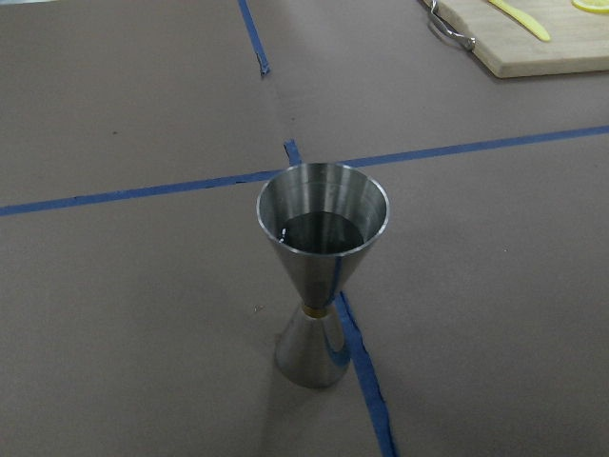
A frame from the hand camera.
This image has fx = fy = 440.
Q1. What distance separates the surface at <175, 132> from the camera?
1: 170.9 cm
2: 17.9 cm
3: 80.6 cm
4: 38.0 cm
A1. 4: 38.0 cm

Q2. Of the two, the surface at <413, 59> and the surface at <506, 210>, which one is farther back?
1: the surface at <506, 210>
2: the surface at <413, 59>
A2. 2: the surface at <413, 59>

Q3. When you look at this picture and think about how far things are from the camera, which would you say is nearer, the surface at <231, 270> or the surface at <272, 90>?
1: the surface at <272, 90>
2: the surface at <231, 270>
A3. 2: the surface at <231, 270>

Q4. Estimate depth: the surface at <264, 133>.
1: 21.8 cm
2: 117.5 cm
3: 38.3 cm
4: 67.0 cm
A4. 3: 38.3 cm

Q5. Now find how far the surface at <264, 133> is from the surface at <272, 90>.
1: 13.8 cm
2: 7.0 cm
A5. 2: 7.0 cm

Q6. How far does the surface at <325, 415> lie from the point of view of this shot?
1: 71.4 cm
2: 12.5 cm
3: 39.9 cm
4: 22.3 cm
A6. 4: 22.3 cm

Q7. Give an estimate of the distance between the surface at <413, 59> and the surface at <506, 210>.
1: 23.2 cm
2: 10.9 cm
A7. 1: 23.2 cm

